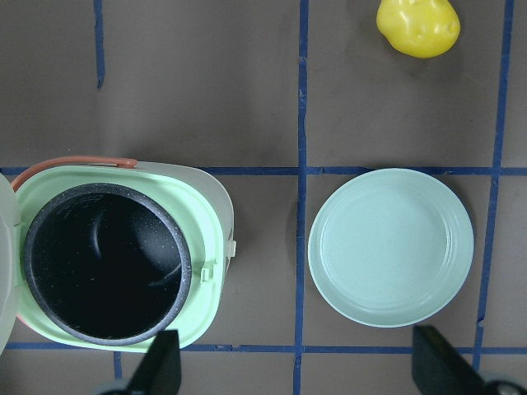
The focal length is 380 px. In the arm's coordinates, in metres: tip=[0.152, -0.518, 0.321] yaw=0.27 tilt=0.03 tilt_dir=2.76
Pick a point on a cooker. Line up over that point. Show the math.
Cooker: pixel (205, 247)
Where the gripper would land: (281, 218)
Gap right in the image ≈ -0.064 m
Gap up in the image ≈ 0.004 m
Image right, in the arm's axes = (cos(yaw), sin(yaw)) = (cos(0.27), sin(0.27)) = (0.964, 0.267)
Image up, in the arm's axes = (-sin(yaw), cos(yaw)) = (-0.267, 0.964)
Move = gap right · image right + gap up · image up = -0.064 · (0.964, 0.267) + 0.004 · (-0.267, 0.964) = (-0.063, -0.013) m
Target = tip + move = (0.152, -0.518) + (-0.063, -0.013) = (0.089, -0.531) m
Distance to move = √((-0.063)² + (-0.013)²) = 0.064 m
Already lined up (within 0.02 m)? 0.064 ≥ 0.02, so no
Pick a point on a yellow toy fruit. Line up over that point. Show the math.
Yellow toy fruit: pixel (417, 25)
Where the gripper would land: (281, 218)
Gap right in the image ≈ 0.148 m
Gap up in the image ≈ 0.213 m
Image right, in the arm's axes = (cos(yaw), sin(yaw)) = (cos(0.27), sin(0.27)) = (0.964, 0.267)
Image up, in the arm's axes = (-sin(yaw), cos(yaw)) = (-0.267, 0.964)
Move = gap right · image right + gap up · image up = 0.148 · (0.964, 0.267) + 0.213 · (-0.267, 0.964) = (0.086, 0.245) m
Target = tip + move = (0.152, -0.518) + (0.086, 0.245) = (0.238, -0.273) m
Distance to move = √(0.086² + 0.245²) = 0.260 m
Already lined up (within 0.02 m)? 0.260 ≥ 0.02, so no
